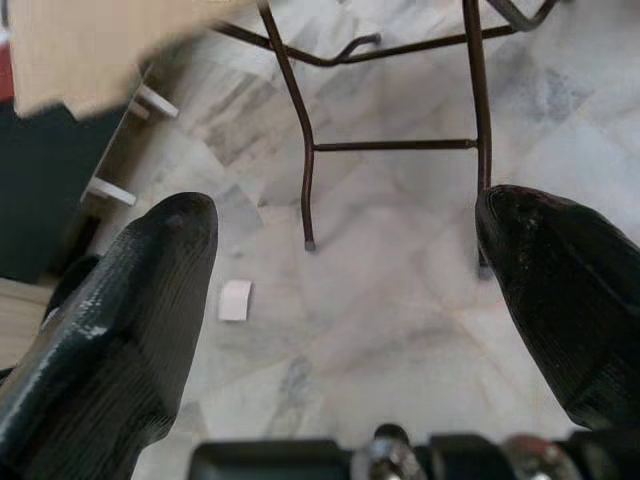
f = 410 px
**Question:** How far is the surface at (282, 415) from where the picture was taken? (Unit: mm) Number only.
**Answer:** 860

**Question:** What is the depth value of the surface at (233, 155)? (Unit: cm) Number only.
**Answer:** 131.7

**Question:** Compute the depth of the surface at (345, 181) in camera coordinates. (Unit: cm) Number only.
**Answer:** 98.4

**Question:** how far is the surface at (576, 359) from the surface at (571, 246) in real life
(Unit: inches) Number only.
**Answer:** 0.7

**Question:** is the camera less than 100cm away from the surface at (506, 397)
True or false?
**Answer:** True.

